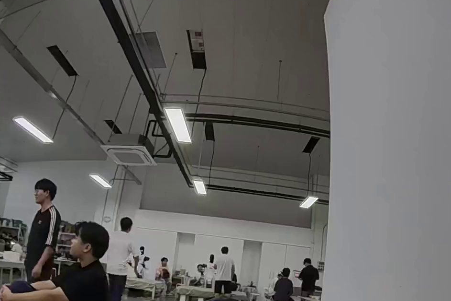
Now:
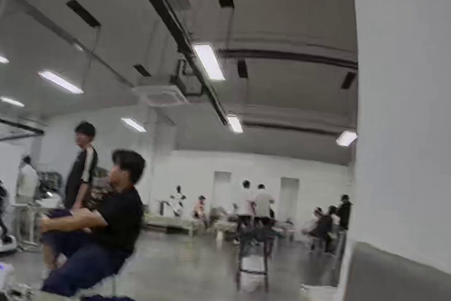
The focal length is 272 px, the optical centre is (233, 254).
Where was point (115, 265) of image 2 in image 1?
out of view
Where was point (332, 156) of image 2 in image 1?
[294, 219]
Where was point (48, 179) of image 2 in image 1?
[12, 227]
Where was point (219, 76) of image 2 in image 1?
[187, 138]
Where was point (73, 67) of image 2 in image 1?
[46, 115]
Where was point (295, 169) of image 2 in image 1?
[258, 233]
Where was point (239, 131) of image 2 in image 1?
[204, 193]
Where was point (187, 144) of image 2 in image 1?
[152, 205]
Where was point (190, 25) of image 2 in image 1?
[163, 86]
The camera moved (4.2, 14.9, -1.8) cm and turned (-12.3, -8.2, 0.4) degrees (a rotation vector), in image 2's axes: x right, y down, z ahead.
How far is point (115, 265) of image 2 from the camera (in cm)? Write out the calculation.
Same point in image 1: out of view, so can't triangulate
Depth by eye ≈ 155.0 cm
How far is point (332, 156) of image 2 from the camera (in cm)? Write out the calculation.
Same point in image 1: (294, 219)
Lens distortion: too large to triangulate
Depth by eye ≈ 792.1 cm
